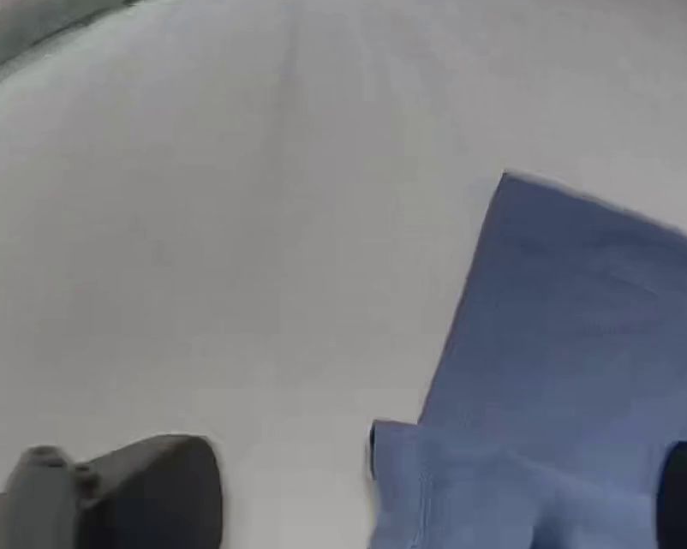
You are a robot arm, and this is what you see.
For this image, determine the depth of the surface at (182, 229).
Roughly 21.7 cm.
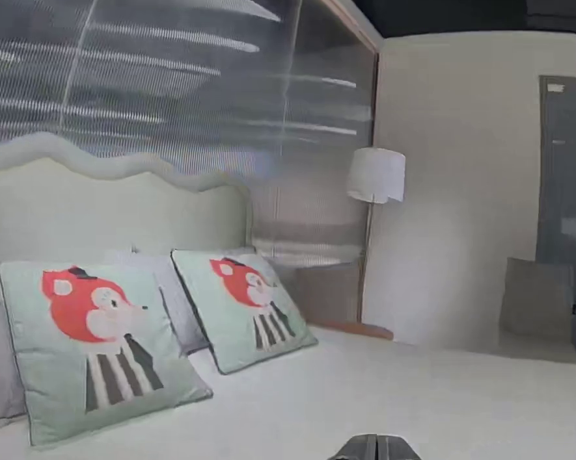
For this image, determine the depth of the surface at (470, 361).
Roughly 101.7 cm.
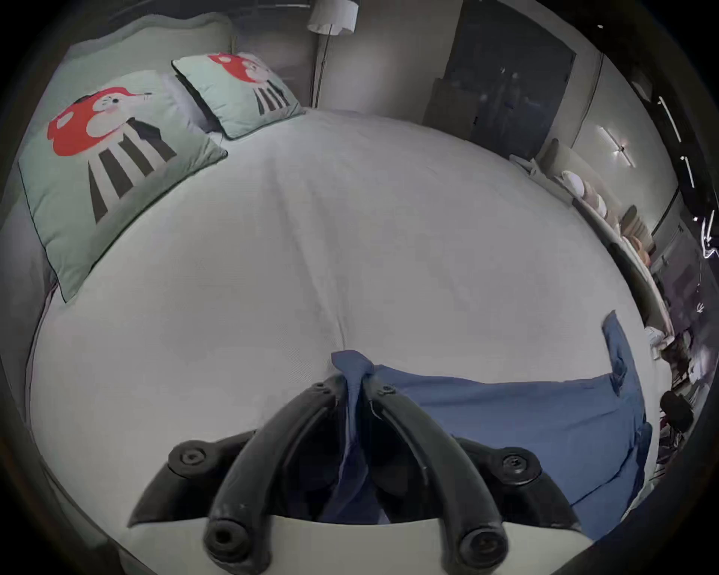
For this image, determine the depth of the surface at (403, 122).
Roughly 77.1 cm.
